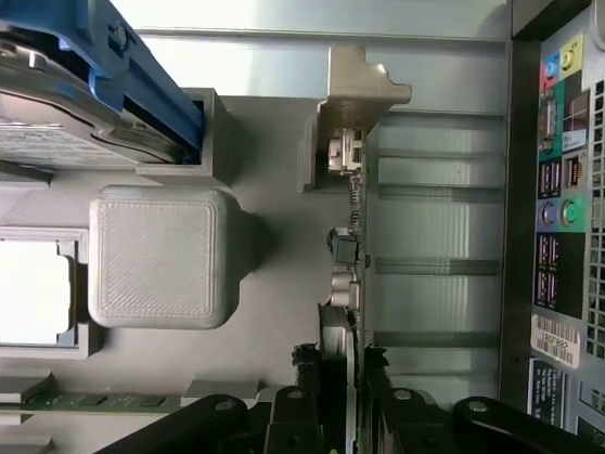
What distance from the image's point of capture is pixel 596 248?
165 mm

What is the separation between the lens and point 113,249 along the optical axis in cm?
8.3

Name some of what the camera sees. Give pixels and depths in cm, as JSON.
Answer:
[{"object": "gpu", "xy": [343, 332], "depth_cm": 14.3}]

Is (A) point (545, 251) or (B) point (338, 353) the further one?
(A) point (545, 251)

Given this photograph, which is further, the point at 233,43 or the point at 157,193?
the point at 233,43

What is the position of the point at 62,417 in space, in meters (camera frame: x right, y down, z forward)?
(-0.126, 0.100, 0.222)

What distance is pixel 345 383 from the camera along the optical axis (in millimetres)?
136

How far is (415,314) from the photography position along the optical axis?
22.5 centimetres

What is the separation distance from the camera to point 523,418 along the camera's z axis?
0.306ft

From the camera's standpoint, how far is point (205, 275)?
8.2 centimetres

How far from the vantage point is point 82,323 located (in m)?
0.21

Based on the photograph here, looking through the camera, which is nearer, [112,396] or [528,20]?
[528,20]

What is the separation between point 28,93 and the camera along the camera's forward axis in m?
0.09

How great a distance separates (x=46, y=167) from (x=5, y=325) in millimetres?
80

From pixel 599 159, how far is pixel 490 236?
68mm

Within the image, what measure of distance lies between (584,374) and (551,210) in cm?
7.4

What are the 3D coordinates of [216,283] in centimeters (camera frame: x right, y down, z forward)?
(-1.7, 1.1, 8.3)

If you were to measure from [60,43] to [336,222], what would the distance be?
15.7 cm
